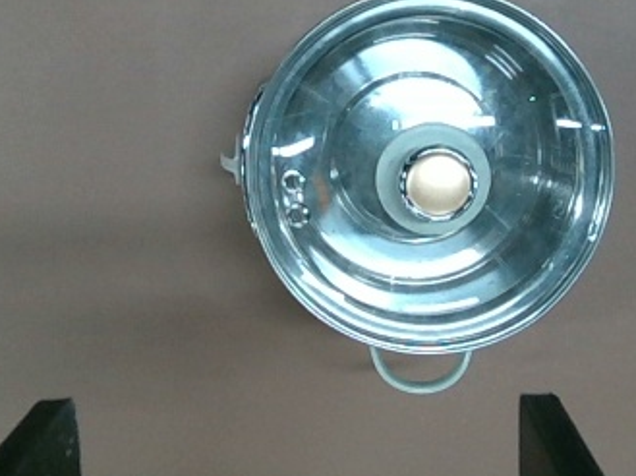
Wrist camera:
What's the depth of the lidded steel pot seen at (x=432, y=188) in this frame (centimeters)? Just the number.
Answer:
43.6
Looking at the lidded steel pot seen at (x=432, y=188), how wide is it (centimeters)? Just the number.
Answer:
24.0
